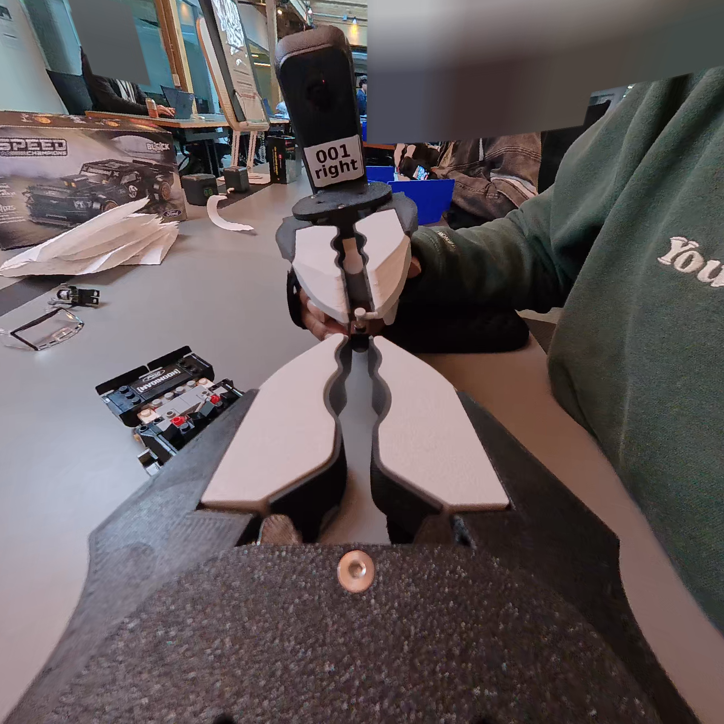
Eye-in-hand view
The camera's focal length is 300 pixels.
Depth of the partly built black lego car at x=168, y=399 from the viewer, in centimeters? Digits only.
20.7

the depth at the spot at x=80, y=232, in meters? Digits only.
0.358

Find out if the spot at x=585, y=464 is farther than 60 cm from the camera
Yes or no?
no

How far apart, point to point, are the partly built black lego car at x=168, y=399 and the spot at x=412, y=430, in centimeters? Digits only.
19.2

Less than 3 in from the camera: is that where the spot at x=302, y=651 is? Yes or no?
yes

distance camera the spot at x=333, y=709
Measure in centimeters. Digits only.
3.7

